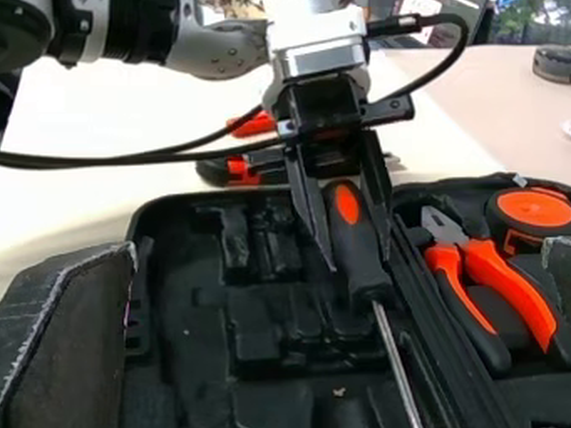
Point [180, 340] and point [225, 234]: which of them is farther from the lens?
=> Point [225, 234].
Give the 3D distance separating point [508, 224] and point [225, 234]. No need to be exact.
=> Approximately 16 cm.
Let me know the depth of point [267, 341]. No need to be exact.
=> Approximately 30 cm.
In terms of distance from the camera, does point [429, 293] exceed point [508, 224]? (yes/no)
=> No.
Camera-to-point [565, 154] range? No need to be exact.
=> Approximately 56 cm.
